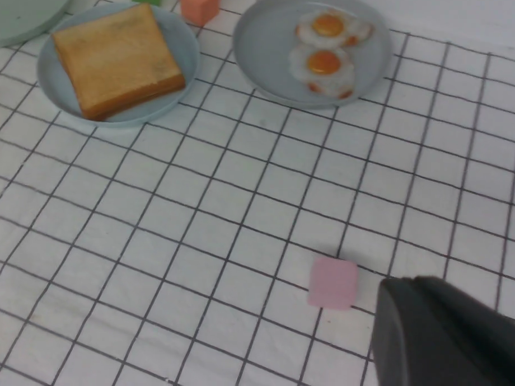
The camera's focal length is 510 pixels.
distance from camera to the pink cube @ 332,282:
435 millimeters.
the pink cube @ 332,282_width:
40 millimeters.
